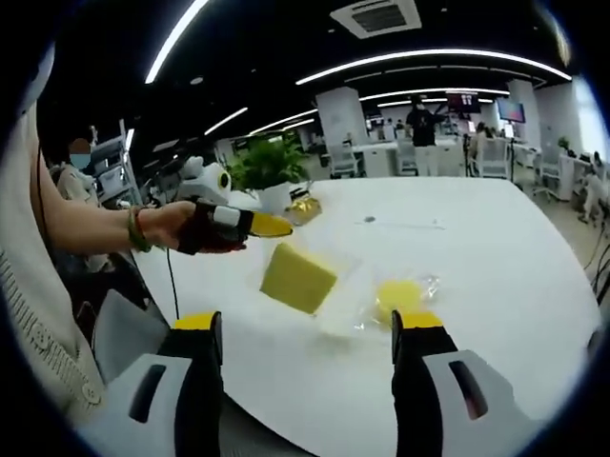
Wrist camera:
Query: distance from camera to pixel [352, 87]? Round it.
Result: 4.6 metres
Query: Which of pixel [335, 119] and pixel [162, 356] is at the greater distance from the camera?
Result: pixel [335, 119]
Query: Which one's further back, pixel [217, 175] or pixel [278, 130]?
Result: pixel [278, 130]
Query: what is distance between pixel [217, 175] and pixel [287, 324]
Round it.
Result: 0.3 metres
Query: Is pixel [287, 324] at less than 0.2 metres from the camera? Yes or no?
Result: no
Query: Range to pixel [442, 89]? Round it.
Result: 3.7 metres
